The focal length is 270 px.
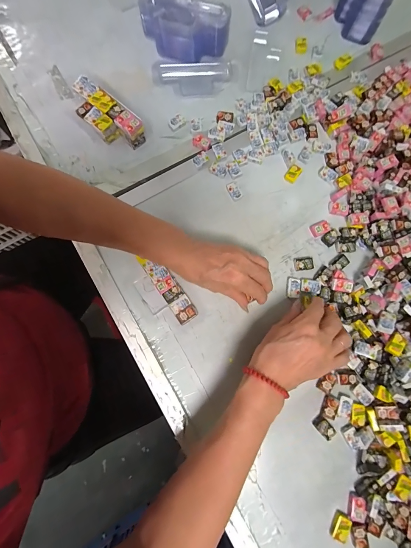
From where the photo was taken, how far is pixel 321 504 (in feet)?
1.091

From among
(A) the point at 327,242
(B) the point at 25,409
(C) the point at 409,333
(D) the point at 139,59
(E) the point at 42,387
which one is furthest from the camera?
(D) the point at 139,59

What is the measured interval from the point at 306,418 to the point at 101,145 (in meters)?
0.494

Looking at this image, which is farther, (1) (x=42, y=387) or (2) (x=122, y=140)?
(2) (x=122, y=140)

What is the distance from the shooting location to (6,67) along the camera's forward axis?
45.2 centimetres

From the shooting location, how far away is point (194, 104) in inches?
17.21

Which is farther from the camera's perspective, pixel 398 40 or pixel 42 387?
pixel 398 40

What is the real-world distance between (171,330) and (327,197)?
306 millimetres

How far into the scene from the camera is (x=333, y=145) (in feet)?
1.392

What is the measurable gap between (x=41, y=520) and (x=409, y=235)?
1272mm

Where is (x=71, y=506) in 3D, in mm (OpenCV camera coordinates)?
(-442, 766, 890)

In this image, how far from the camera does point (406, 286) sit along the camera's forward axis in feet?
1.173

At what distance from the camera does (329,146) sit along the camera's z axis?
423 mm

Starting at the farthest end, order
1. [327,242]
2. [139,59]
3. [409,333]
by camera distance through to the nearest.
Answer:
[139,59] > [327,242] > [409,333]

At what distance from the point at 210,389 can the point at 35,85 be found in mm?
548

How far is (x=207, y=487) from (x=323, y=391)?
18.8 centimetres

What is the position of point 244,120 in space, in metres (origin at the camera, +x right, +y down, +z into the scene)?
(0.062, -0.243, 0.427)

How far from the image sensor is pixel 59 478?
3.054ft

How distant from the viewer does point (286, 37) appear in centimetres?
47.2

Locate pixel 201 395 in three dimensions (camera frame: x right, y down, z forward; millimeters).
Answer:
(-5, 158, 351)

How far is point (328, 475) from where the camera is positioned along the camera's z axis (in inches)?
13.37

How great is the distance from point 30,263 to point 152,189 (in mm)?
282

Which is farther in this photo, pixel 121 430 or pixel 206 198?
pixel 121 430
